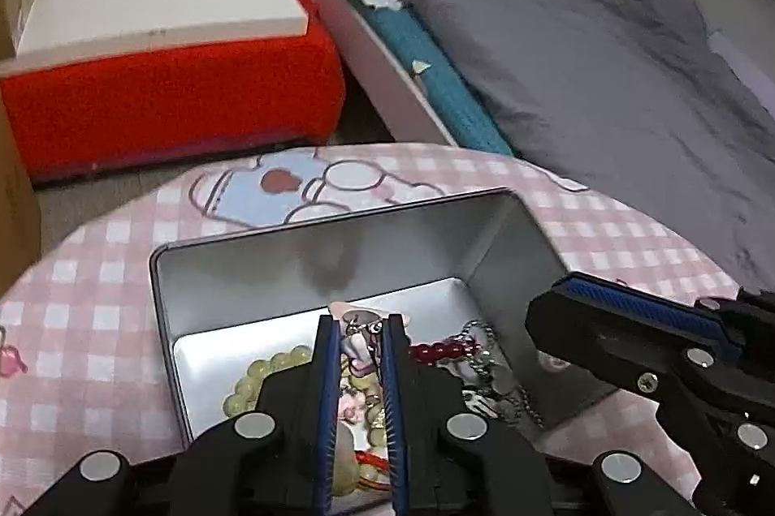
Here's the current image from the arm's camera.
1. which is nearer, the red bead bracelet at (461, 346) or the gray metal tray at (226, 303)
gray metal tray
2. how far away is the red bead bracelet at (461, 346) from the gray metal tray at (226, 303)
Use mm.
104
